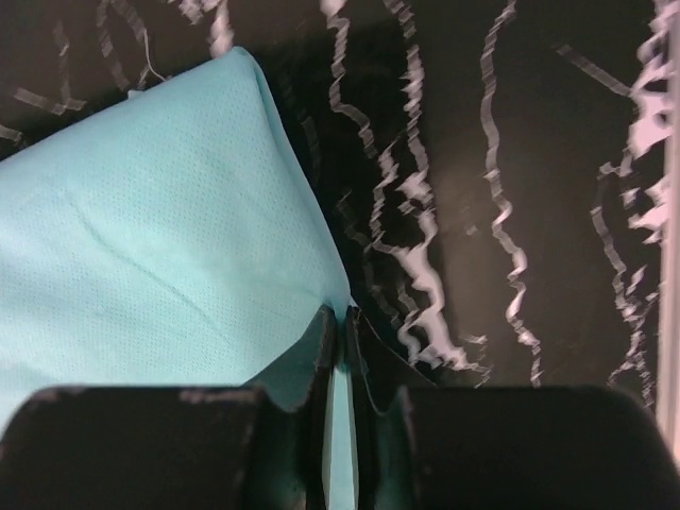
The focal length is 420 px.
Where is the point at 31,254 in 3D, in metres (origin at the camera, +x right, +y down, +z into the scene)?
(-0.111, -0.002, 0.146)

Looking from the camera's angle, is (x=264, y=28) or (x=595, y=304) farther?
(x=595, y=304)

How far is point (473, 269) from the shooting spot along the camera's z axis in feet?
0.564

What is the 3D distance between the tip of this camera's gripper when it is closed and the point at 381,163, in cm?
5.8

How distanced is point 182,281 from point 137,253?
0.058 ft

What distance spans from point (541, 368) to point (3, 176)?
0.737 feet

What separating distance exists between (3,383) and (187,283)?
0.302 feet

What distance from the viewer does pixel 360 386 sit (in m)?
0.081

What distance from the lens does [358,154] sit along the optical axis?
15.6cm

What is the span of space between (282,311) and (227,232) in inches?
1.37

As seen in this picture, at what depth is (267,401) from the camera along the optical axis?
0.114ft

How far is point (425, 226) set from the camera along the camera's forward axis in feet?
0.543

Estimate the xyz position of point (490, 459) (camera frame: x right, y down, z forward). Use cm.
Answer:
(1.1, 1.5, 3.0)

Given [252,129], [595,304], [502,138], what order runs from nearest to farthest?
[252,129], [502,138], [595,304]

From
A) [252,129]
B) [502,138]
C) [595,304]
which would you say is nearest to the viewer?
[252,129]

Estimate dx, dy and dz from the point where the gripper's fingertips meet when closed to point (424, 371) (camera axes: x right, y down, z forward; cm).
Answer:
(3.8, 3.2, 4.1)

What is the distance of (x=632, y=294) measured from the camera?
176 mm

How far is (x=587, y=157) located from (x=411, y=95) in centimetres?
7.1

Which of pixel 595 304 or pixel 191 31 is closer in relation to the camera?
pixel 191 31

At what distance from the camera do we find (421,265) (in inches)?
6.74

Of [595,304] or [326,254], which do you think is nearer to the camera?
[326,254]

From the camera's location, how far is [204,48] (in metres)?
0.143

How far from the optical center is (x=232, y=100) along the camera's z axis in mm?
126

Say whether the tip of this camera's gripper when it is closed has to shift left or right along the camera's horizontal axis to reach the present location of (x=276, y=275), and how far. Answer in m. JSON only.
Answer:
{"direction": "left", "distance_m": 0.022}

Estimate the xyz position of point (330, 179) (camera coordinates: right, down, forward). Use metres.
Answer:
(-0.005, -0.031, 0.159)

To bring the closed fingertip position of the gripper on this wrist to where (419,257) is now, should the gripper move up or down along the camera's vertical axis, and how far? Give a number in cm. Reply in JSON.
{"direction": "up", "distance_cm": 2.0}

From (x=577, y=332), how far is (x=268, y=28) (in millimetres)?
175
